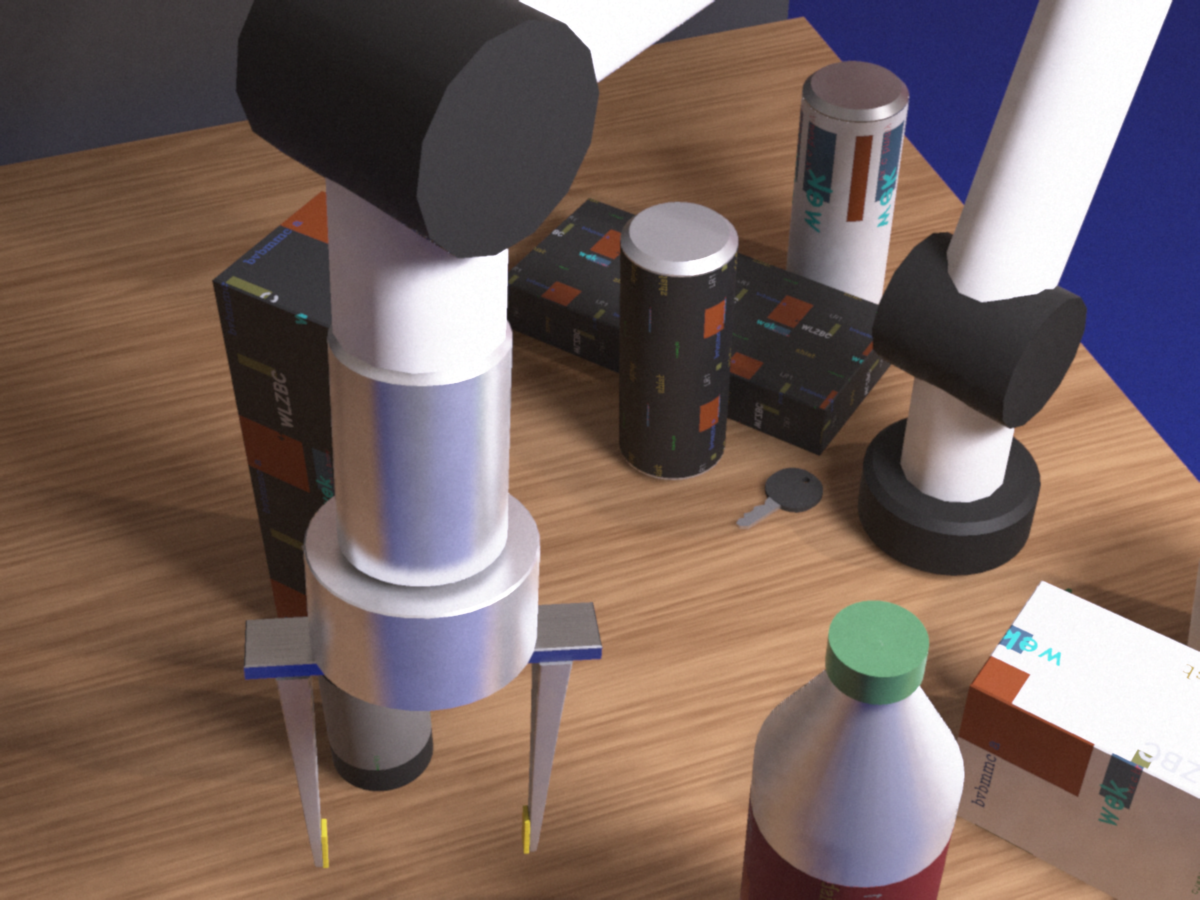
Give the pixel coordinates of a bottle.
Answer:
(855, 773)

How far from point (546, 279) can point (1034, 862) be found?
1.298 ft

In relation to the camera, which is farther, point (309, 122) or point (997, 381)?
point (997, 381)

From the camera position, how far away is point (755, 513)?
33.26 inches

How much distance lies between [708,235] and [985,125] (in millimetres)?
1826

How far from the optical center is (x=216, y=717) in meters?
0.760

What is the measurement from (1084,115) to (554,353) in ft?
1.089

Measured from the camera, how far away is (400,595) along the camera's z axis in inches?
20.17

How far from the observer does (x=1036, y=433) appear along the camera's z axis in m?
0.889

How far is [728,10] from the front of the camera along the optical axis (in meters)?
1.223

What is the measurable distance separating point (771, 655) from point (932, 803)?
0.783ft

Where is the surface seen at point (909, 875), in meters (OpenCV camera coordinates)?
(0.099, 0.135, 0.561)

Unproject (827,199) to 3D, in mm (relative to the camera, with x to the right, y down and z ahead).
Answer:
(116, -127, 896)

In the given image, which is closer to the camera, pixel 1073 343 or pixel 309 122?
pixel 309 122

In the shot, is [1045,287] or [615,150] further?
[615,150]

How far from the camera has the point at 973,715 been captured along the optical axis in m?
0.679

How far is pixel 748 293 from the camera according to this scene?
922 mm

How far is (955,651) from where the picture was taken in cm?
78.6
